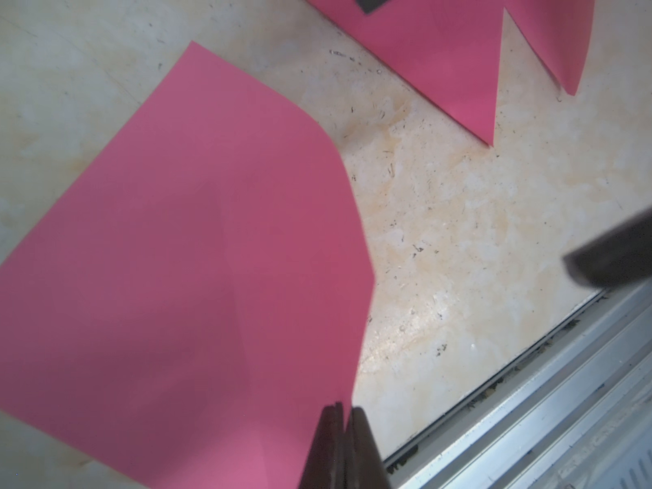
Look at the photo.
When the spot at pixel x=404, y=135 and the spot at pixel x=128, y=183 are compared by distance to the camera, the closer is the spot at pixel x=128, y=183.
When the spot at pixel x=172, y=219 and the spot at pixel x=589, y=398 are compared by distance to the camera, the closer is the spot at pixel x=172, y=219.
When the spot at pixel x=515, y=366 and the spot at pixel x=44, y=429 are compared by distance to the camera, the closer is the spot at pixel x=44, y=429.
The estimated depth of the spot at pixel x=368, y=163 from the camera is 169 mm.
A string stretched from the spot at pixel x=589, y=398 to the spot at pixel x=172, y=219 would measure 301 mm.
